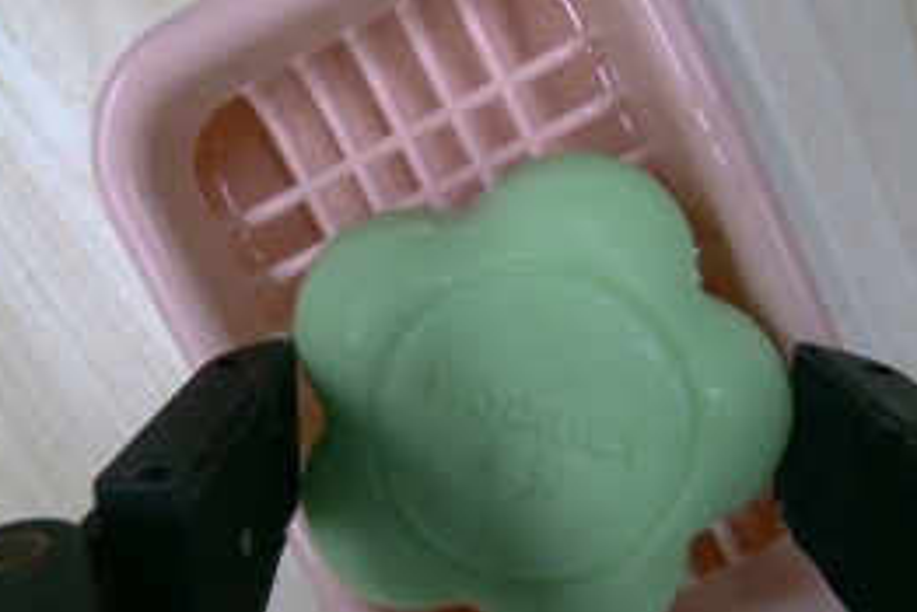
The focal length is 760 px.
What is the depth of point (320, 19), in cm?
10.7
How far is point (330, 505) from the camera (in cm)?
8.0
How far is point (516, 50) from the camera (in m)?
0.12
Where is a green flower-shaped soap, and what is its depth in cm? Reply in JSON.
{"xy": [537, 421], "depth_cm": 8.8}
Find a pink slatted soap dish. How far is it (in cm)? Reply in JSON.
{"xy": [197, 85], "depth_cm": 10.7}
